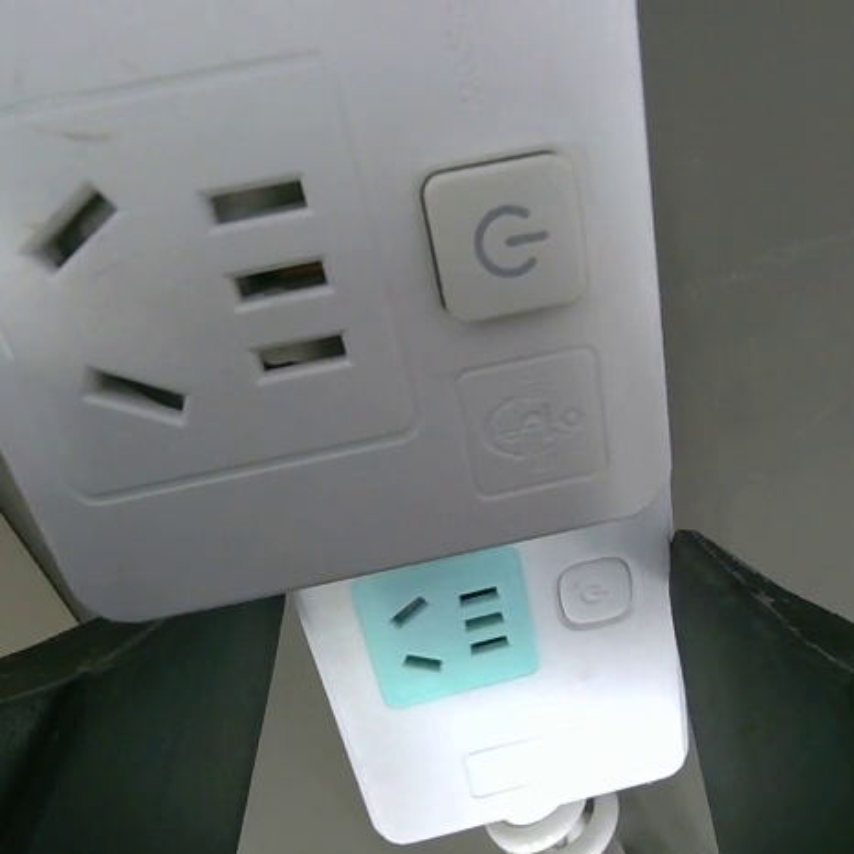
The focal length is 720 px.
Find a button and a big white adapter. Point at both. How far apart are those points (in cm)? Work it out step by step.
Button: pixel (504, 218), depth ≈ 7.8 cm
Big white adapter: pixel (288, 275), depth ≈ 7.9 cm
Difference across the image ≈ 2.5 cm
Depth difference = 7.9 − 7.8 = 0.1 cm
Straight-line distance = √(difference across the image² + depth difference²) = √(2.5² + 0.1²) = 2.5 cm
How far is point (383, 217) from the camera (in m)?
0.077
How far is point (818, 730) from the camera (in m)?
0.081
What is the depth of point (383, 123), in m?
0.074
